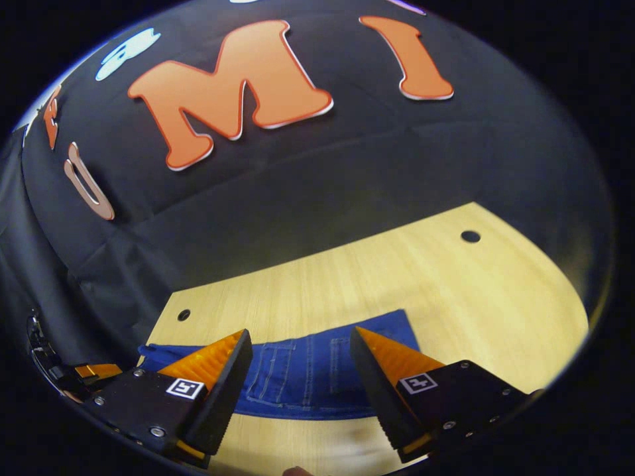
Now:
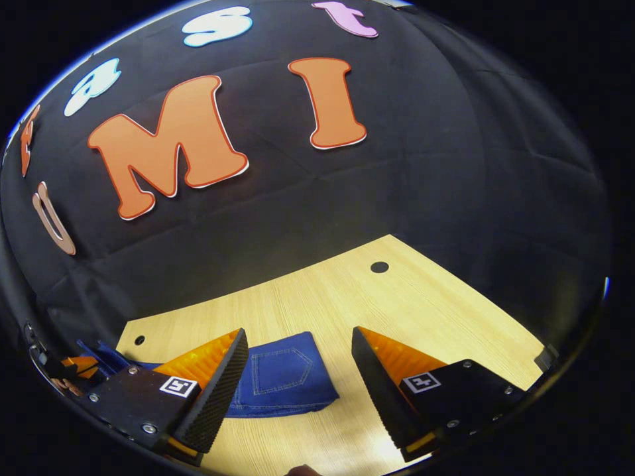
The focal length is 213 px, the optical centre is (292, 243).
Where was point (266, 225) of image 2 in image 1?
[350, 178]
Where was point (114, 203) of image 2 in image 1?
[161, 153]
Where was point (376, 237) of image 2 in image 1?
[461, 203]
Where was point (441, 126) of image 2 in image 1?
[512, 98]
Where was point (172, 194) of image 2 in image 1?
[236, 136]
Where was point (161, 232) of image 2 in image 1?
[220, 183]
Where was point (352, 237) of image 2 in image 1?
[439, 201]
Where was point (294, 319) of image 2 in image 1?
[379, 293]
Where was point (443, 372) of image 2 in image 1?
on the gripper
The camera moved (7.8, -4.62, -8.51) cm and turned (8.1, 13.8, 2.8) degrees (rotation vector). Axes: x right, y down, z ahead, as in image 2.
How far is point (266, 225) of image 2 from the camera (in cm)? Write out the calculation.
Match in image 1: (350, 178)
Lens distortion: too large to triangulate
Depth by eye ≈ 54.2 cm
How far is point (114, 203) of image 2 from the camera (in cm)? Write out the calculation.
Match in image 1: (161, 153)
Lens distortion: too large to triangulate
Depth by eye ≈ 39.6 cm
